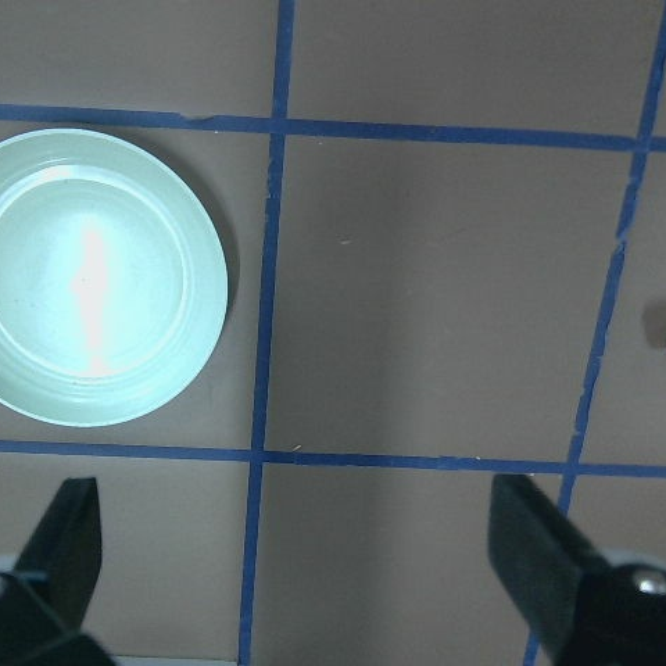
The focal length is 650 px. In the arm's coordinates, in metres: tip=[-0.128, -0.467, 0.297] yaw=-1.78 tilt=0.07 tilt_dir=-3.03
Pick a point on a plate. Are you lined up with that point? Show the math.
Plate: at (74, 274)
Where the gripper would land: (264, 271)
Error right in the image ~ -0.129 m
Error up in the image ~ 0.002 m
Image right, in the arm's axes = (cos(yaw), sin(yaw)) = (cos(-1.78), sin(-1.78)) = (-0.208, -0.978)
Image up, in the arm's axes = (-sin(yaw), cos(yaw)) = (0.978, -0.208)
Move = error right * image right + error up * image up = -0.129 * (-0.208, -0.978) + 0.002 * (0.978, -0.208) = (0.029, 0.126) m
Goal = tip + move = (-0.128, -0.467) + (0.029, 0.126) = (-0.099, -0.341) m
Distance to move = sqrt(0.029**2 + 0.126**2) = 0.129 m
Lined up (within 0.02 m)? 0.129 >= 0.02, so no
